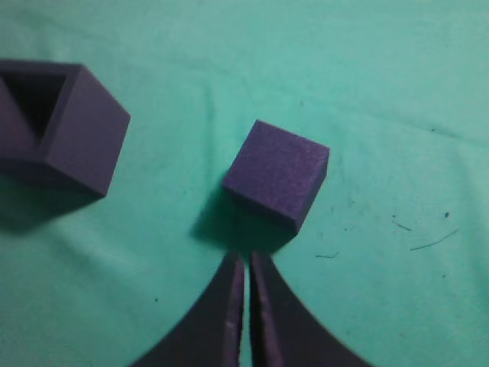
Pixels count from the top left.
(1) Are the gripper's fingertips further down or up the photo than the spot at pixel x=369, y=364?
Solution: up
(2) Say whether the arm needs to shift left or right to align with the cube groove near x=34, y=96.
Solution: left
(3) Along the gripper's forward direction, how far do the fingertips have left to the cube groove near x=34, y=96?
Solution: 7.9 in
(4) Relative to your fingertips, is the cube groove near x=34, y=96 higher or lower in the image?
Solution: higher
